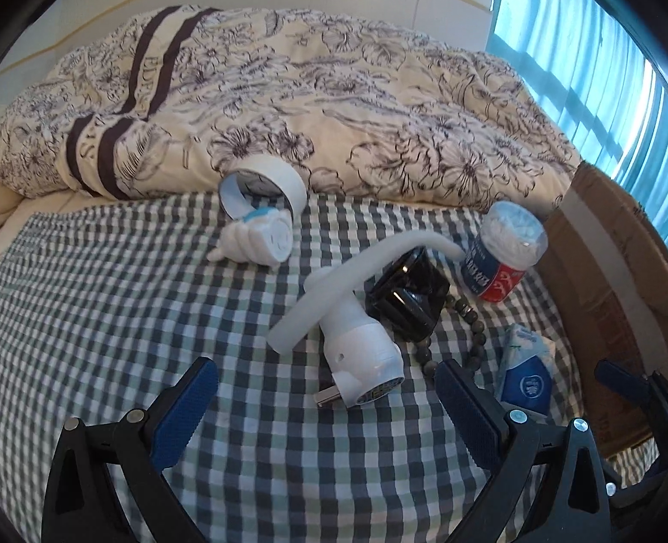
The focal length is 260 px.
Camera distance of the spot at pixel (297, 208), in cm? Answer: About 22.3 centimeters from the camera.
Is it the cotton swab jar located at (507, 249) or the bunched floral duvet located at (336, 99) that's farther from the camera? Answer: The more distant is the bunched floral duvet.
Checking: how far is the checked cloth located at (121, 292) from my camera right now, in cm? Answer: It's about 18.5 centimeters away.
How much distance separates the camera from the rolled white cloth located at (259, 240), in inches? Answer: The camera is 7.5 inches from the rolled white cloth located at (259, 240).
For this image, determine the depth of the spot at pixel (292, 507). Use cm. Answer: 10.2 centimeters or so.
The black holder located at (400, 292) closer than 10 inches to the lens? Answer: Yes.
